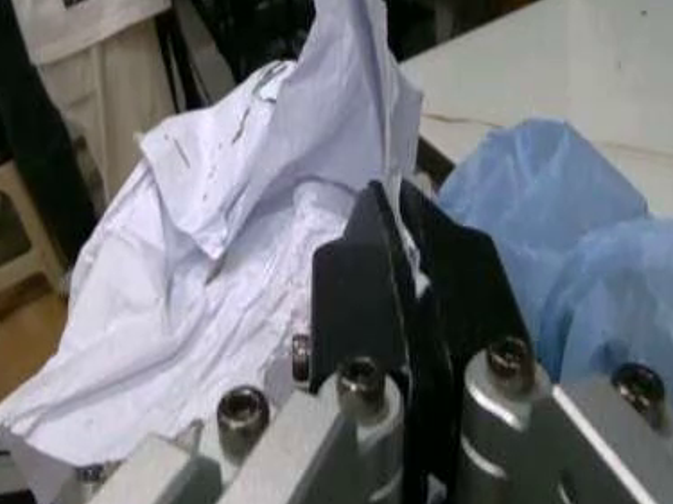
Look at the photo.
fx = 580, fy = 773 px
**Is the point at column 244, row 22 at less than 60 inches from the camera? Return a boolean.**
false

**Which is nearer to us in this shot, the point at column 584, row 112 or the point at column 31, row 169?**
the point at column 584, row 112

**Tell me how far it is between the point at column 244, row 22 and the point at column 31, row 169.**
The distance is about 60.8 inches.

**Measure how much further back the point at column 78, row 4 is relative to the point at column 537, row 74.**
About 18.6 inches further away.

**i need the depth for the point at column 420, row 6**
Somewhere near 88.4 inches.

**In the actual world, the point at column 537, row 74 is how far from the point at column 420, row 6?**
Around 68.6 inches, point to point.

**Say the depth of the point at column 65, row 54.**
43.8 inches or so.

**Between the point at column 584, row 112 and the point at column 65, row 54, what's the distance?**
Around 38.4 inches, point to point.

